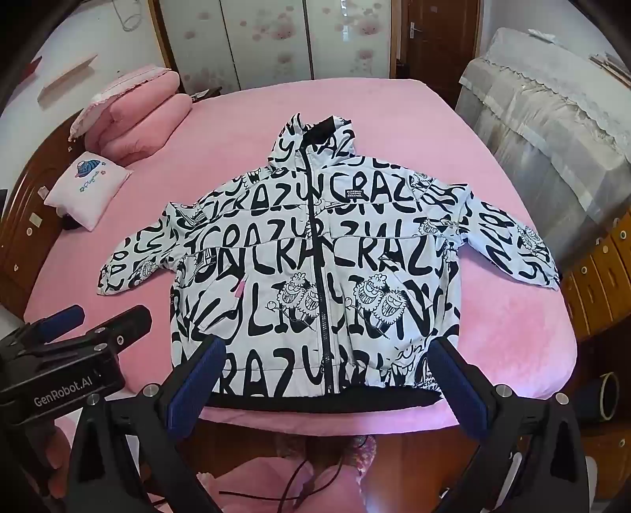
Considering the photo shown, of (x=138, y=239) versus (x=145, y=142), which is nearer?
(x=138, y=239)

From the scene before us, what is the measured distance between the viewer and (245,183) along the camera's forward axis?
0.653 m

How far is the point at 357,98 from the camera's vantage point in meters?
0.961

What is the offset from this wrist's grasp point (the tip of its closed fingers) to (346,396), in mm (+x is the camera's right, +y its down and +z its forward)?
(39, 169, 232)

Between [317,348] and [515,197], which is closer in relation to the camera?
[317,348]

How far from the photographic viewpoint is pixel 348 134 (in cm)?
63.9

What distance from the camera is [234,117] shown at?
997 millimetres

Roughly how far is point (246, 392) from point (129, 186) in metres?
1.072

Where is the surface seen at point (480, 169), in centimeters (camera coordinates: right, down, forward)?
(53.5, -34.6, 63.8)

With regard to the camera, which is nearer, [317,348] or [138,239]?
[317,348]

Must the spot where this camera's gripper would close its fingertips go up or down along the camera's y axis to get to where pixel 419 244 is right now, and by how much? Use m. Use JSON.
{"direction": "up", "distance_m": 0.093}

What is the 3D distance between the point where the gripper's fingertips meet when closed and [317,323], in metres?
0.295

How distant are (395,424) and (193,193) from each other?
845mm

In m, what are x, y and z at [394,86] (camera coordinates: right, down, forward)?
(0.423, -1.085, 1.066)

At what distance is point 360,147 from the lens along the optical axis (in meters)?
0.701

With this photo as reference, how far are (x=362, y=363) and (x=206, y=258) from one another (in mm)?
398

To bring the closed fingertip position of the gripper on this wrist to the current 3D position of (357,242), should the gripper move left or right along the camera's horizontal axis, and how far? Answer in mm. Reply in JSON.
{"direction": "right", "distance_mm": 74}

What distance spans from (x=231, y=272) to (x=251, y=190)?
23.9 cm

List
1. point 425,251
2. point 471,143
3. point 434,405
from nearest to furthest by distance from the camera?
point 434,405 < point 425,251 < point 471,143

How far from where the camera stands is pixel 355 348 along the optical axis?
0.384 m

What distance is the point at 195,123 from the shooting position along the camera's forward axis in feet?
3.460

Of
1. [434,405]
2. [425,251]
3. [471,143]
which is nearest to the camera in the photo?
[434,405]

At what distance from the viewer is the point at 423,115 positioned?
83.7 cm

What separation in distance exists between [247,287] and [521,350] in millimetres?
601

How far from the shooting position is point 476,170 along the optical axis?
635 millimetres

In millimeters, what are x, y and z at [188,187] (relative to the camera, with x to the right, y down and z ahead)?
(-472, -297, 722)

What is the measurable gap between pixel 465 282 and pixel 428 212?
183 millimetres
